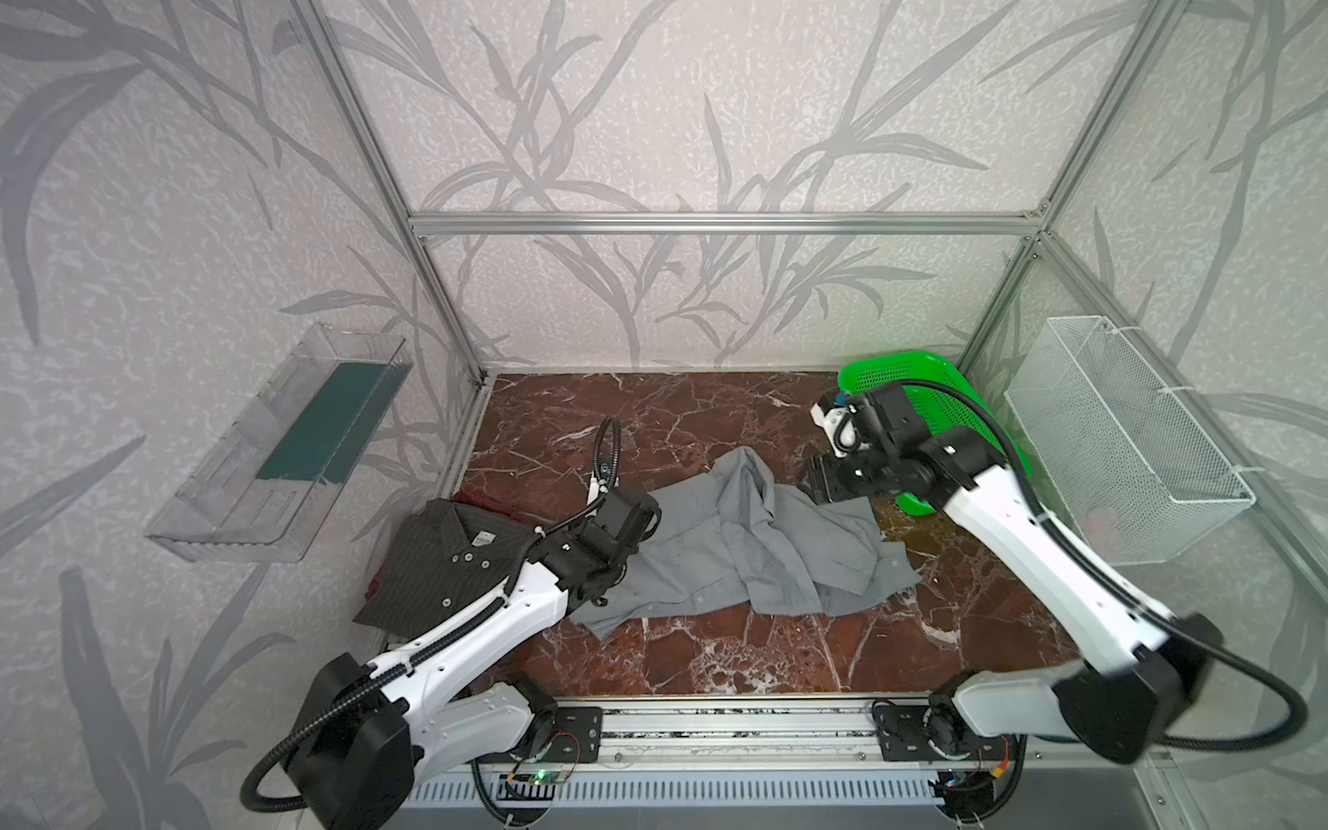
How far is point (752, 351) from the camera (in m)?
1.253
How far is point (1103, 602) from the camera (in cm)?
42.3
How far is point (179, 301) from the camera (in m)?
0.564
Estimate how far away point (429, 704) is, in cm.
43.4
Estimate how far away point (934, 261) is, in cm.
107.0
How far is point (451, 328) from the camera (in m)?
1.139
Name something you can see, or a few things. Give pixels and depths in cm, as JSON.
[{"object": "dark striped folded shirt", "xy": [439, 543], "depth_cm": 88.7}]
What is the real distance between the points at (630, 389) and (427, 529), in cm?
52.2
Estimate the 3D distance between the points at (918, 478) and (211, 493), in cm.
80.4
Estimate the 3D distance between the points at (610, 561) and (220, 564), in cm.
47.8
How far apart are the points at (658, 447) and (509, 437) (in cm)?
33.3
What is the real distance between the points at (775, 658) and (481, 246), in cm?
95.1
